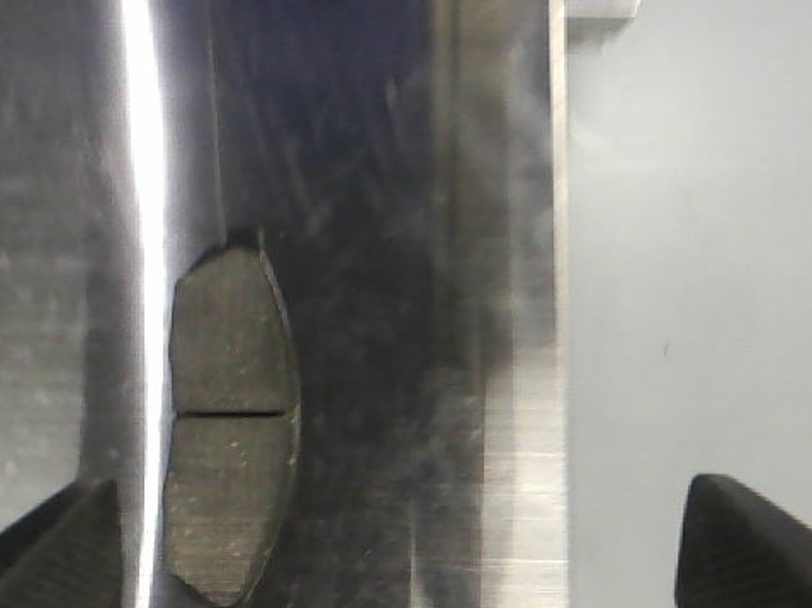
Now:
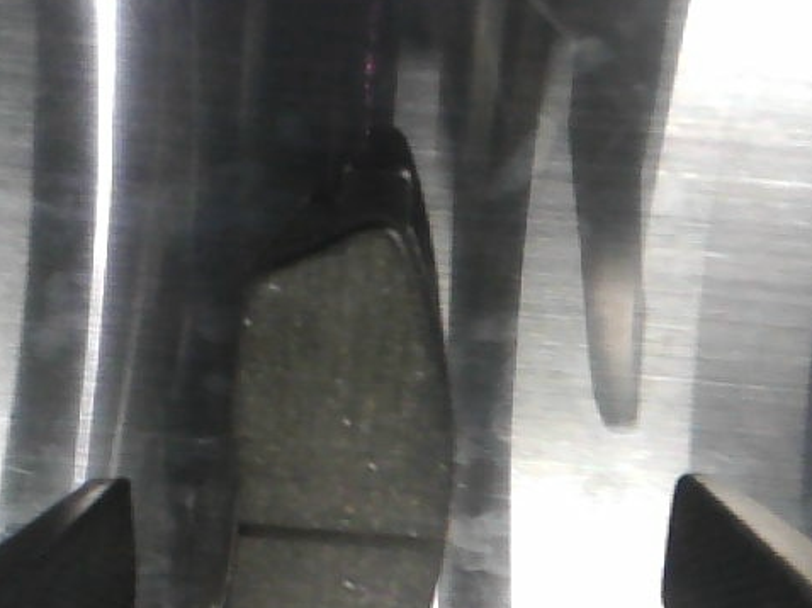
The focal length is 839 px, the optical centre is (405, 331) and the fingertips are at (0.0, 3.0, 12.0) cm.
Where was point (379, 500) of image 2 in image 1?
[247, 391]
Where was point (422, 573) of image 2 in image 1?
[274, 433]
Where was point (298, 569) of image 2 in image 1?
[206, 437]
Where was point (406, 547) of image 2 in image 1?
[264, 418]
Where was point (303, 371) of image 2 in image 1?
[204, 322]
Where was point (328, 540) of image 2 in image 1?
[222, 418]
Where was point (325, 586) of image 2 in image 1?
[221, 446]
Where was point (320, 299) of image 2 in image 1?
[211, 284]
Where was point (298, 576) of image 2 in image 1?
[206, 441]
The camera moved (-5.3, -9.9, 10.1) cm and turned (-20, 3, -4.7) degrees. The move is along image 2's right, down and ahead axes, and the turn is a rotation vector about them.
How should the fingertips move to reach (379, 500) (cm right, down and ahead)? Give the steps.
Match in image 1: (247, 391)
Lens distortion: small
Corrected for the turn = (247, 391) rotated by (20, -3, 4.7) degrees = (201, 75)
Disparity in y = 75 − 500 = -425 px
Pixels from centre = 75 − 331 = -256 px
Depth = (focal length × move down − pixels from centre × move ahead) ÷ disparity = (839 × (-9.9) − (-256) × 10.1) ÷ (-425) = (-8306.1 − (-2585.6)) ÷ (-425) = -5720.5 ÷ (-425) = 13.5 cm
Right of the camera = (x − centre x) × depth ÷ focal length = (379 − 405) × 13.5 ÷ 839 = -0.4 cm
Down from the camera = (y − centre y) × depth ÷ focal length = (500 − 331) × 13.5 ÷ 839 = 2.7 cm
Offset = (right, down, depth) − fingertips = (-0.4, 2.7, 13.5) − (0.0, 3.0, 12.0) = (-0.4, -0.3, 1.5) cm
Between the fingers? maybe
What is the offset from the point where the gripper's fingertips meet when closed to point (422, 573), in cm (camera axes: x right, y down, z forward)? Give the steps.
Match in image 1: (274, 433)
Lens distortion: small
Corrected for the turn = (274, 433) rotated by (20, -3, 4.7) degrees = (229, 123)
Disparity in y = 123 − 573 = -450 px
Pixels from centre = 123 − 331 = -208 px
Depth = (focal length × move down − pixels from centre × move ahead) ÷ disparity = (839 × (-9.9) − (-208) × 10.1) ÷ (-450) = (-8306.1 − (-2100.8)) ÷ (-450) = -6205.3 ÷ (-450) = 13.8 cm
Right of the camera = (x − centre x) × depth ÷ focal length = (422 − 405) × 13.8 ÷ 839 = 0.3 cm
Down from the camera = (y − centre y) × depth ÷ focal length = (573 − 331) × 13.8 ÷ 839 = 4.0 cm
Offset = (right, down, depth) − fingertips = (0.3, 4.0, 13.8) − (0.0, 3.0, 12.0) = (0.3, 1.0, 1.8) cm
Between the fingers? maybe
